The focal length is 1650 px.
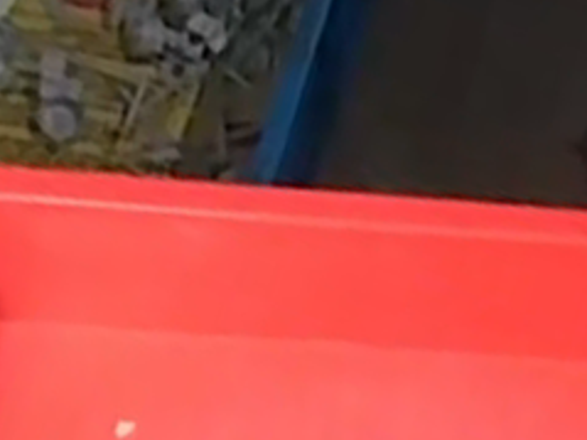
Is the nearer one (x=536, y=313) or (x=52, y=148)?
(x=536, y=313)

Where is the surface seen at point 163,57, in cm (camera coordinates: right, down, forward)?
(-12.4, -15.6, 160.0)

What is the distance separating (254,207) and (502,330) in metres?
0.11

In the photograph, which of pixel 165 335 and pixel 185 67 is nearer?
pixel 165 335

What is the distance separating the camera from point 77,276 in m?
0.62

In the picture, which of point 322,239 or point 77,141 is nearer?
point 322,239

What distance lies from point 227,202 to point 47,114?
100.6 centimetres

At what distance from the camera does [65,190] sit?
23.04 inches

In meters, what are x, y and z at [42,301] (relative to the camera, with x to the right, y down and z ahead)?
(-0.095, 0.031, 0.640)

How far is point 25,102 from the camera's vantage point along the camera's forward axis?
1.57m

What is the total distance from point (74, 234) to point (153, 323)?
62mm

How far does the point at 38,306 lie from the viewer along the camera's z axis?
64.5 centimetres

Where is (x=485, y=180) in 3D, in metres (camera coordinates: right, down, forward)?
(0.179, -0.037, 1.535)

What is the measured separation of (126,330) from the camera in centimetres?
64.5

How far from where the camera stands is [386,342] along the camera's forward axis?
63.2 centimetres

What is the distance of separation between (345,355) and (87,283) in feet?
0.33

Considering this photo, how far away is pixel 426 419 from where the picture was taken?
612 mm

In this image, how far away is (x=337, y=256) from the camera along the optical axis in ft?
1.95

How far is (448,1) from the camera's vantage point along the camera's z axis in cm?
158.1

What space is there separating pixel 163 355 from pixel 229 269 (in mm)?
56

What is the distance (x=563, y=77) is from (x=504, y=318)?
100.1 cm
